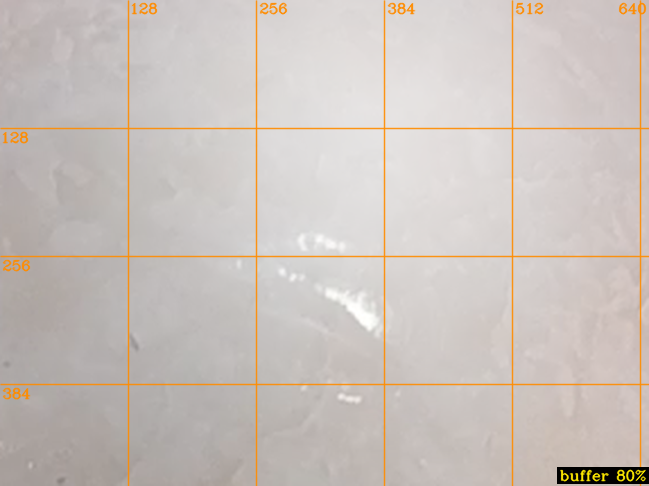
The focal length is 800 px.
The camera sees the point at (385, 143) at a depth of twenty-nine centimetres.
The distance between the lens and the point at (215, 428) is twenty-two centimetres.
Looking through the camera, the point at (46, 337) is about twenty-two centimetres away.
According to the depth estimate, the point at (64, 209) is twenty-four centimetres from the camera.
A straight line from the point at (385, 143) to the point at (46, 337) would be fourteen centimetres long.
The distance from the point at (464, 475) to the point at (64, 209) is fifteen centimetres.
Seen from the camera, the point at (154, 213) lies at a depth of twenty-five centimetres.
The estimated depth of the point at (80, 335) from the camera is twenty-two centimetres.
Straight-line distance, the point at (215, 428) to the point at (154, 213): seven centimetres.
